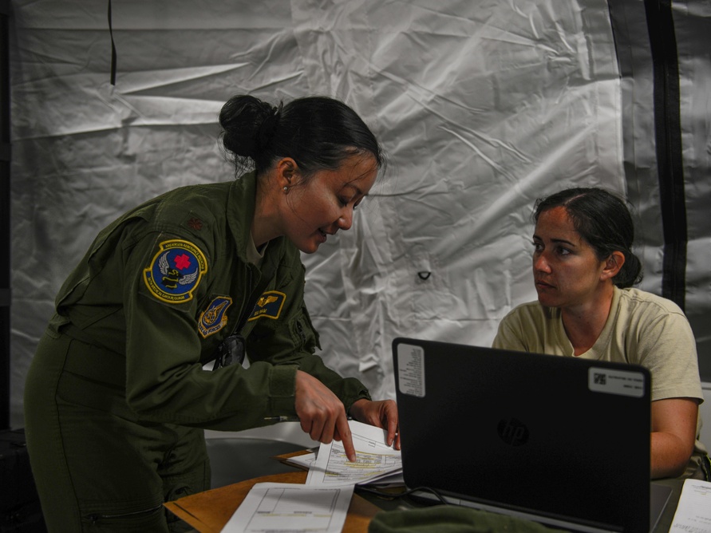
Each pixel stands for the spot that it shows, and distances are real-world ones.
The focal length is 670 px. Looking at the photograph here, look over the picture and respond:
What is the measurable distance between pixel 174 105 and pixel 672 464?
182 centimetres

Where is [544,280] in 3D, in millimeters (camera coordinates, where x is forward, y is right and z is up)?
(1558, 442, -33)

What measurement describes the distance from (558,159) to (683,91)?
13.5 inches

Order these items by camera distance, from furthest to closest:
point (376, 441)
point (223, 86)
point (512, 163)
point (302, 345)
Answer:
1. point (223, 86)
2. point (512, 163)
3. point (302, 345)
4. point (376, 441)

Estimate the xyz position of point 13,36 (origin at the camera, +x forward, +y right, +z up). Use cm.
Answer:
(246, -124, 83)

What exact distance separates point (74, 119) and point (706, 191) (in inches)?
81.5

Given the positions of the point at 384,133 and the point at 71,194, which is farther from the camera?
the point at 71,194

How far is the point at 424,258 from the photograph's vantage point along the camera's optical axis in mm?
2005

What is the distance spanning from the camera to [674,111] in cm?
167

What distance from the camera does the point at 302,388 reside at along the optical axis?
1082mm

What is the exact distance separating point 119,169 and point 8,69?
560 millimetres

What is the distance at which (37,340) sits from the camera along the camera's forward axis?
2.53m

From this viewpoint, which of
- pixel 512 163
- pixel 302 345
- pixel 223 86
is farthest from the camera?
pixel 223 86

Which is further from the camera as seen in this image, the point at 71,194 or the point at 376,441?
the point at 71,194

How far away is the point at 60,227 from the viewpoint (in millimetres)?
2492

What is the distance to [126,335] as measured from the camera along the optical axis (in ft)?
3.92

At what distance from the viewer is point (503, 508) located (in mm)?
924

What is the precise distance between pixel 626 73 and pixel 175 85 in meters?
1.41

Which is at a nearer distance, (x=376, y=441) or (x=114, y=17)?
(x=376, y=441)

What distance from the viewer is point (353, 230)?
2061 millimetres

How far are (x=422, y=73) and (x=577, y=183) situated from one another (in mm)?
541

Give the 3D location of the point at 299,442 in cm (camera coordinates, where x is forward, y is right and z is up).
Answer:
(193, -16, -50)

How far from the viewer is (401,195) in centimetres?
200
